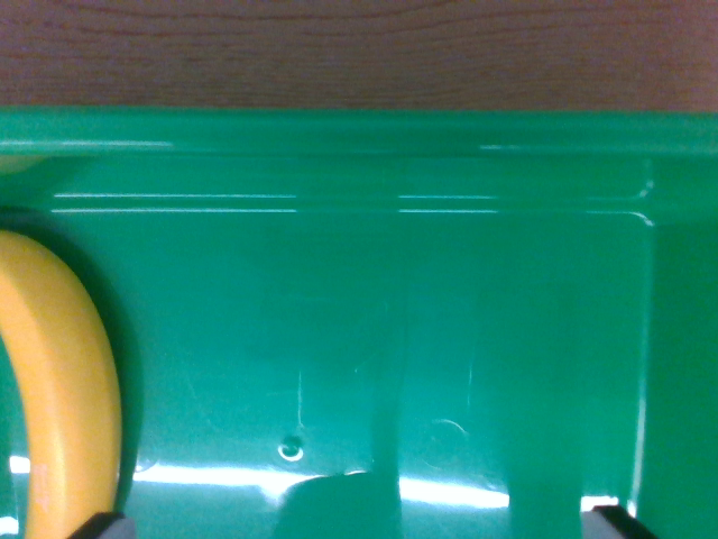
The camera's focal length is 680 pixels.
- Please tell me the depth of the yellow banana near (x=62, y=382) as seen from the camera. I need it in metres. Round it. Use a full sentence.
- From the lens, the yellow banana near (x=62, y=382) is about 0.29 metres away.
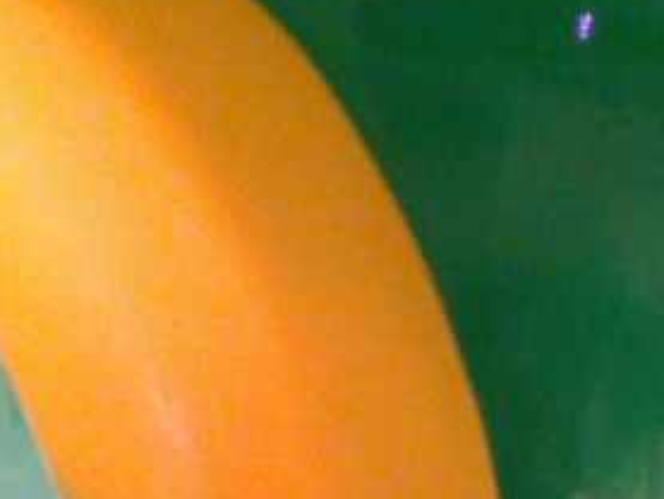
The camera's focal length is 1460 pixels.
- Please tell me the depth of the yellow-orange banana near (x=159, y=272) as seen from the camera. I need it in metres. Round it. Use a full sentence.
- From the lens, the yellow-orange banana near (x=159, y=272) is about 0.14 metres away.
